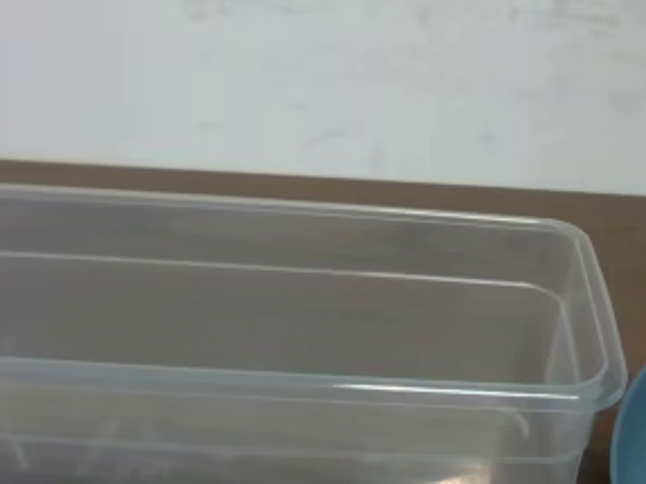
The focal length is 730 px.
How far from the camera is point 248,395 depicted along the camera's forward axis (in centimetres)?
23.7

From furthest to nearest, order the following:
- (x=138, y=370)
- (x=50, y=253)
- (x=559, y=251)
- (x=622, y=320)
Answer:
(x=622, y=320), (x=50, y=253), (x=559, y=251), (x=138, y=370)

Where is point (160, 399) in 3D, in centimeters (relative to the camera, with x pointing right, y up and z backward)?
(-5.1, -5.1, -25.0)

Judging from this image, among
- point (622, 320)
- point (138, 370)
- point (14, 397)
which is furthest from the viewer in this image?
point (622, 320)

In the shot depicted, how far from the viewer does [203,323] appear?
389 millimetres

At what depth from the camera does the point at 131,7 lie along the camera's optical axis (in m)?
0.589

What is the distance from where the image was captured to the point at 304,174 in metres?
0.626

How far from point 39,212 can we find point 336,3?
0.926ft

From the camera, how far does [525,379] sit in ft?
1.170

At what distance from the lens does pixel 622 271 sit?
1.558 feet

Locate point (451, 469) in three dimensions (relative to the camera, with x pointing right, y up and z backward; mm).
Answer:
(44, -79, -247)

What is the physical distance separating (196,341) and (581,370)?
0.680ft

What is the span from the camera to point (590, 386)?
0.729 ft

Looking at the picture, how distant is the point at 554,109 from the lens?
0.562 metres

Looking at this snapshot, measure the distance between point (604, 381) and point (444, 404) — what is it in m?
0.053

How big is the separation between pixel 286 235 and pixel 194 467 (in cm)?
12.1

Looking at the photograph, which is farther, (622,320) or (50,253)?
(622,320)

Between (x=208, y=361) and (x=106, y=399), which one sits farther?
(x=208, y=361)

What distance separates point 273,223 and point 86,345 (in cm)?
13.2

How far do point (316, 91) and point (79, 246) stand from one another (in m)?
0.267

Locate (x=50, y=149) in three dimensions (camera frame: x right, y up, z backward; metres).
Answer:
(-0.212, 0.072, -0.655)

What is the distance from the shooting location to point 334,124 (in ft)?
1.974
